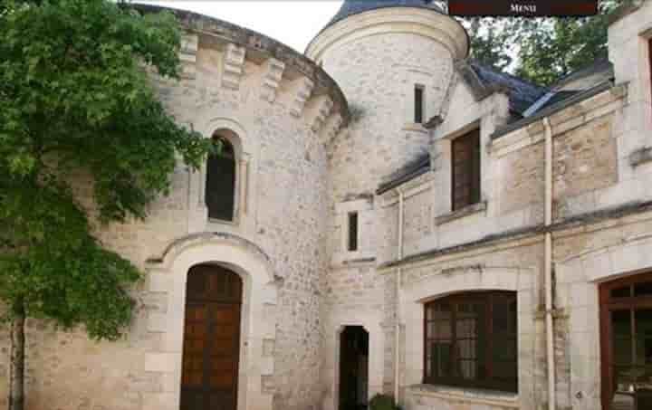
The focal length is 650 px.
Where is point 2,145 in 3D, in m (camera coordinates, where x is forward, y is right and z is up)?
(7.10, -3.51, 0.65)

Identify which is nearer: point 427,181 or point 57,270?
point 57,270

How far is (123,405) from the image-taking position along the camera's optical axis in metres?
8.95

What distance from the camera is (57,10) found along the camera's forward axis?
287 inches

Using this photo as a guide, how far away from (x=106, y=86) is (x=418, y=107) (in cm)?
707

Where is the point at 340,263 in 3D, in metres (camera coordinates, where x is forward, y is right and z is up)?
(12.04, 0.27, -1.08)

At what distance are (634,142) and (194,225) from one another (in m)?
6.00

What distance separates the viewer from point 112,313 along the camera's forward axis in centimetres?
837

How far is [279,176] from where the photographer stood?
10.9m

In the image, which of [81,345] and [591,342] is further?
[81,345]

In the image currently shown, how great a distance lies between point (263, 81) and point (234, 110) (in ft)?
2.24

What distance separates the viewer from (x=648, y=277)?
261 inches

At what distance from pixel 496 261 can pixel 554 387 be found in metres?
1.81

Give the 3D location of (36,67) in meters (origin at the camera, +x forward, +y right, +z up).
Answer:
(7.30, -3.23, 1.54)

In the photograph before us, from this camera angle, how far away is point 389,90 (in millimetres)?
12695

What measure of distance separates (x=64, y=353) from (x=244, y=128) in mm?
4209

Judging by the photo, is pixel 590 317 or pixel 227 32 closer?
pixel 590 317

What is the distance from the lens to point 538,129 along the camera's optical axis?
26.7 ft

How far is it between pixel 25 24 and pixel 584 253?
264 inches

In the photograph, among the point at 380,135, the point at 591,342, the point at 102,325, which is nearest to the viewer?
the point at 591,342

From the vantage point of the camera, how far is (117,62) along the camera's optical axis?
7.49m

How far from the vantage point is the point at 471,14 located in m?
7.93

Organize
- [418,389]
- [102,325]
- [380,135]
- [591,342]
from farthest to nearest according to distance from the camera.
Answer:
[380,135]
[418,389]
[102,325]
[591,342]
